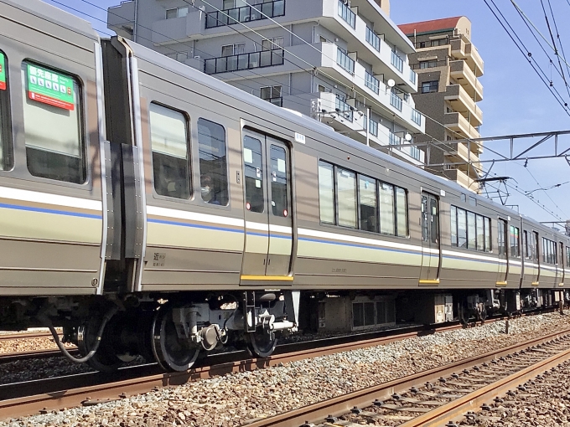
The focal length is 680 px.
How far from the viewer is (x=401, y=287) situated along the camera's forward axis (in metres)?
12.2

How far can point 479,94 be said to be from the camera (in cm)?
6488

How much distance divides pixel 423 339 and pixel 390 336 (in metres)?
0.94

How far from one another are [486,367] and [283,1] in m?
28.0

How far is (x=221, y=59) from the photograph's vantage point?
3578cm

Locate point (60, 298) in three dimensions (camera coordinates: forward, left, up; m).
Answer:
(6.21, 2.04, -0.77)

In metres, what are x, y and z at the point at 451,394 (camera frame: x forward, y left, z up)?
(7.54, -1.84, -2.01)

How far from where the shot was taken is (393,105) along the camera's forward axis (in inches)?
1652

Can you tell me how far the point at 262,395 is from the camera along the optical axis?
6934 millimetres

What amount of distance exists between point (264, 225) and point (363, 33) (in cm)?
3068

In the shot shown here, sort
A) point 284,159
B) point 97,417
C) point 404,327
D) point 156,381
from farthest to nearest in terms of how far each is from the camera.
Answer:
point 404,327 > point 284,159 > point 156,381 > point 97,417

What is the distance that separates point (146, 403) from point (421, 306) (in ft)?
31.5

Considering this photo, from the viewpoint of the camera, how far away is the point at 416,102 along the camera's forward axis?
58.0 meters

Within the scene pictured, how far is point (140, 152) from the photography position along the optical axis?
6305 millimetres

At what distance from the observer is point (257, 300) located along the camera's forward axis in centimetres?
849

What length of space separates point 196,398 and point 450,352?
633cm

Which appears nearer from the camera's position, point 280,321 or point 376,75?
point 280,321

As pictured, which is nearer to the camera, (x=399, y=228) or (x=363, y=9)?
(x=399, y=228)

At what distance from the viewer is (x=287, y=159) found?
8.85m

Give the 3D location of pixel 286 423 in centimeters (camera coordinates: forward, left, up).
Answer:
(560, -1, -172)

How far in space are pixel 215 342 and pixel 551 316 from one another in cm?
1907

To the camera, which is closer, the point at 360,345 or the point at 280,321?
the point at 280,321

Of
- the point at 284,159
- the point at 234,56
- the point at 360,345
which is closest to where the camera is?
the point at 284,159
